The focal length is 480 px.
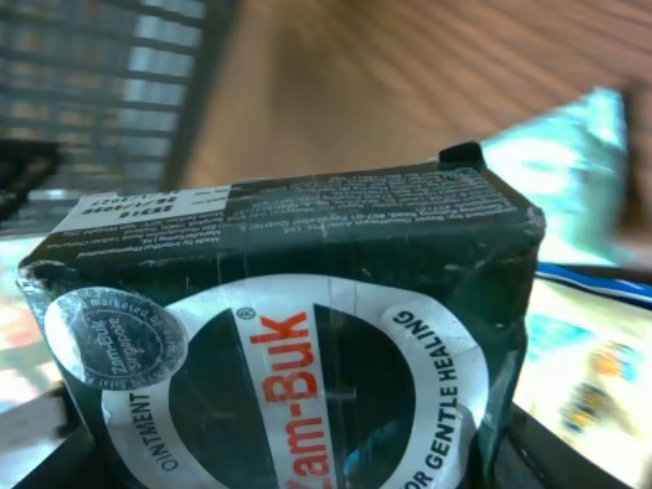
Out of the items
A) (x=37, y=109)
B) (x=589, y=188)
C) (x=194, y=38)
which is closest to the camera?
(x=589, y=188)

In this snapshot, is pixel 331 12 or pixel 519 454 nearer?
pixel 519 454

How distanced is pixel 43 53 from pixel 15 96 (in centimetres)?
5.1

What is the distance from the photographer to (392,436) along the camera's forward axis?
2.53 inches

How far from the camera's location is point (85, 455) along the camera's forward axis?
61mm

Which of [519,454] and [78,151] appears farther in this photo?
[78,151]

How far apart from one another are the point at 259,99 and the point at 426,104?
0.732ft

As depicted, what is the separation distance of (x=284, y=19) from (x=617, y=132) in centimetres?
32.8

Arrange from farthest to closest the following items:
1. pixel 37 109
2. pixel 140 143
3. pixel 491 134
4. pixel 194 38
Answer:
pixel 140 143 > pixel 194 38 > pixel 37 109 > pixel 491 134

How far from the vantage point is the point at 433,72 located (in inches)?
12.43

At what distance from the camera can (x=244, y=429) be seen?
0.06m

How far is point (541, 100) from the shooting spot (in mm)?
261

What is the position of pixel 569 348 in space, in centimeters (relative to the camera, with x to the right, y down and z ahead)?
(10.1, 4.4, 20.7)

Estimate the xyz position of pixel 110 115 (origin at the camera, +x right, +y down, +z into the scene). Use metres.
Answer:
(-0.240, -0.144, 0.510)

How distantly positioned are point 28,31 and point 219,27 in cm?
19.3

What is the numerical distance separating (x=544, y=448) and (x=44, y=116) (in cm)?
53.9

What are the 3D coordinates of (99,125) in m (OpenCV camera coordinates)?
(-0.253, -0.133, 0.510)

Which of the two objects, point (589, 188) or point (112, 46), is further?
point (112, 46)

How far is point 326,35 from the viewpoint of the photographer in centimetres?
40.2

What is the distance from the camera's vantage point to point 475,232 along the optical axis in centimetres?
5.5

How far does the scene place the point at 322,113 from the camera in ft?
1.33

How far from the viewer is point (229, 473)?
0.215ft
